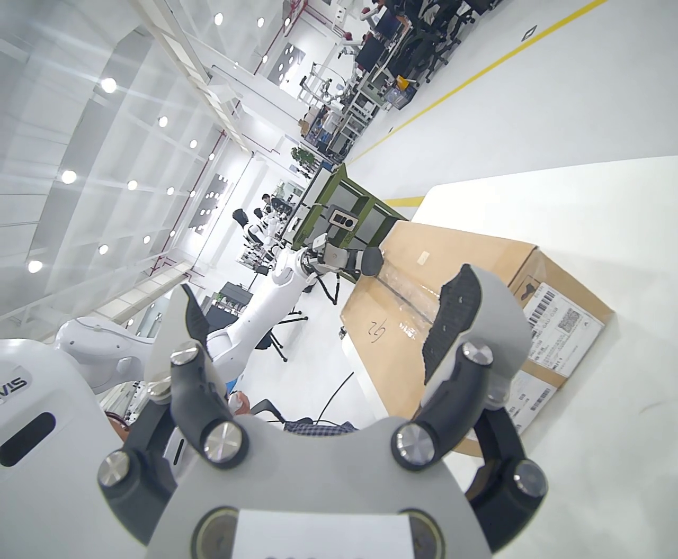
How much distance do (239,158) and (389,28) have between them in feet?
12.698

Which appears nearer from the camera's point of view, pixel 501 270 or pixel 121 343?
pixel 501 270

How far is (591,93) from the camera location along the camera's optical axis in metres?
1.094

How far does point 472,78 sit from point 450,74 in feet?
2.621

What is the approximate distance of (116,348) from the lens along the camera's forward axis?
1.494 feet

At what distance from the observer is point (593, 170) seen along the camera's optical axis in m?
0.361

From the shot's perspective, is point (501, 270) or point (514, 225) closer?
point (501, 270)

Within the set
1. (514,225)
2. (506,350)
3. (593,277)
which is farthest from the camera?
(514,225)

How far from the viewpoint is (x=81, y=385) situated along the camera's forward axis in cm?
32.0

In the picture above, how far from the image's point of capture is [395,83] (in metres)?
3.559

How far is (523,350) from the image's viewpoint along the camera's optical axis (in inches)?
2.88

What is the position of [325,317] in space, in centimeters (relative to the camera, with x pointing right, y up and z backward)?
(-7.4, -49.9, -251.5)

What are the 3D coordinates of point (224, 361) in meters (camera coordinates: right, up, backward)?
(-0.258, -0.226, -0.594)

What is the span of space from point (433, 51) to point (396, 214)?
2889 millimetres

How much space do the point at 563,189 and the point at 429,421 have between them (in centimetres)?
52.3

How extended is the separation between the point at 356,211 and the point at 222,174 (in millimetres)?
4987

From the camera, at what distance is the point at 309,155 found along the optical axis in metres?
5.358

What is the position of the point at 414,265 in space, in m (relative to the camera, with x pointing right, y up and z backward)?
(0.128, 0.003, -0.396)

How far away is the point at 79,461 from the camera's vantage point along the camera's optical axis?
26.0cm

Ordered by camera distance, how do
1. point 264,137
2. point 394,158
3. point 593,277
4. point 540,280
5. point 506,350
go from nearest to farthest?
point 506,350 < point 540,280 < point 593,277 < point 394,158 < point 264,137

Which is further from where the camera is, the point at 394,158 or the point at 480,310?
the point at 394,158

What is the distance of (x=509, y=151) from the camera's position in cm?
144.6

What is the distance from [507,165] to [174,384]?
5.926ft
